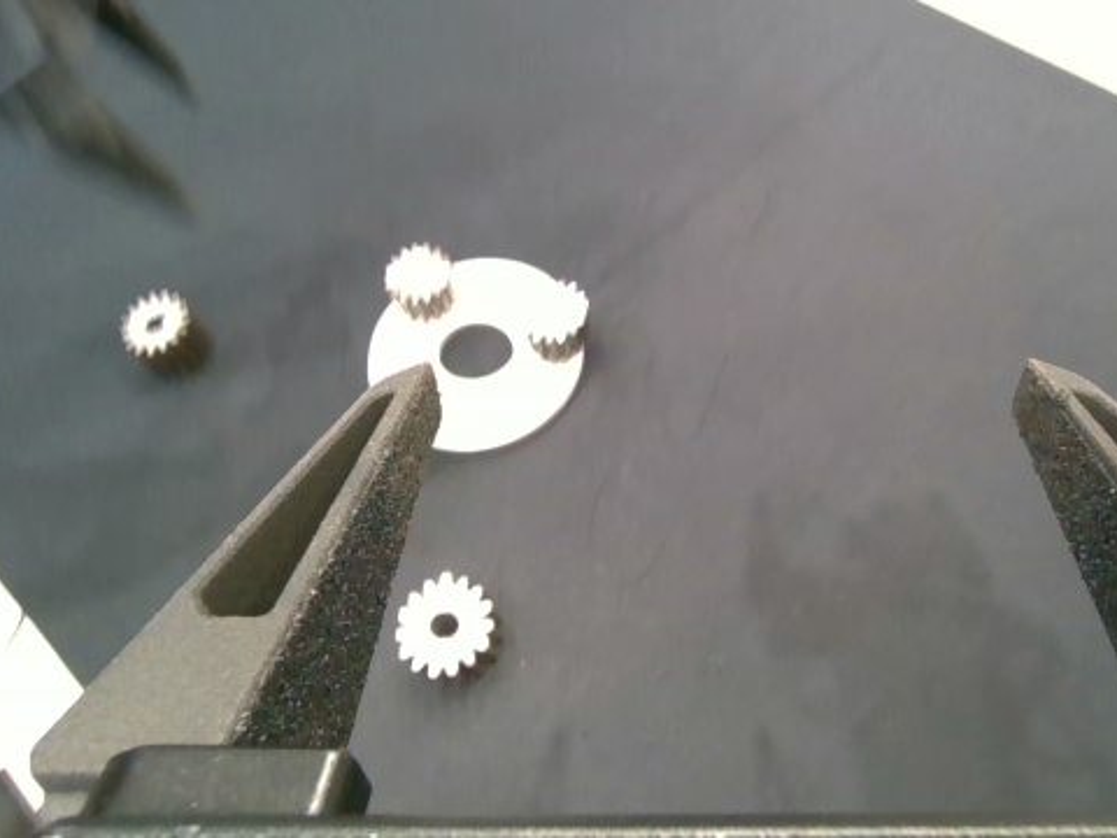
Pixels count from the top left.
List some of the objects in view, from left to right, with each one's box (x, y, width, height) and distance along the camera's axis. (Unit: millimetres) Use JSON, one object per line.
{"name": "small metal gear", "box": [121, 291, 86, 81], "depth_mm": 493}
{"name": "white round plate", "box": [368, 258, 216, 196], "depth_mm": 475}
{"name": "small metal gear", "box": [384, 244, 67, 77], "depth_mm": 487}
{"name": "small metal gear", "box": [396, 573, 100, 107], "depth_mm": 411}
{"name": "small metal gear", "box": [528, 282, 61, 79], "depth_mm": 466}

